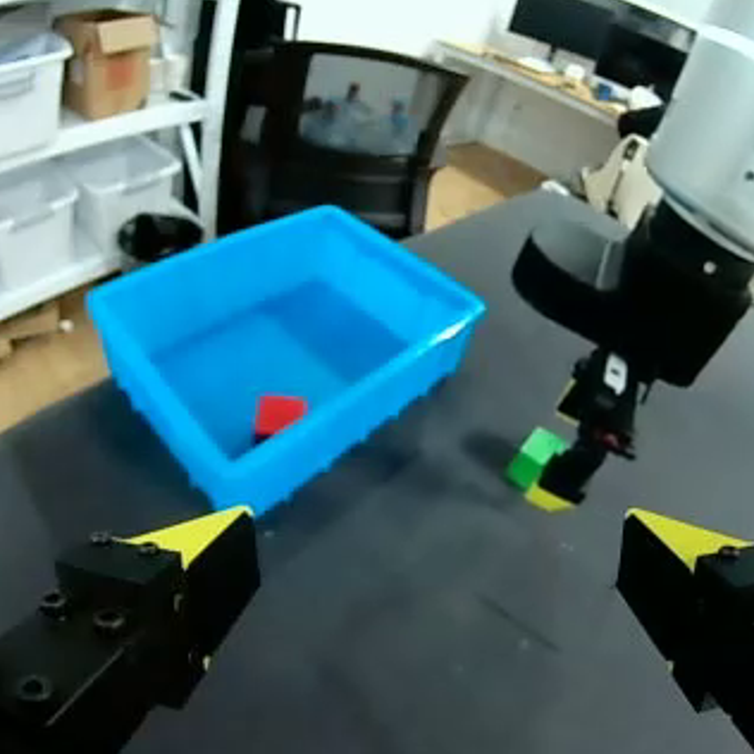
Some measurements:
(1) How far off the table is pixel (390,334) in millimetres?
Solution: Approximately 0 mm
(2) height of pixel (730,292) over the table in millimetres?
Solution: Approximately 196 mm
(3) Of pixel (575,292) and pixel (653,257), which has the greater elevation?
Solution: Pixel (653,257)
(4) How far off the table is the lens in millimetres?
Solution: Approximately 269 mm
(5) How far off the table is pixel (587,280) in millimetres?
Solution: Approximately 166 mm
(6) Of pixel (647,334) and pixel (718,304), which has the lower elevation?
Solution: Pixel (647,334)
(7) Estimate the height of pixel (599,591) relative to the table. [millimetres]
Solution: Approximately 0 mm
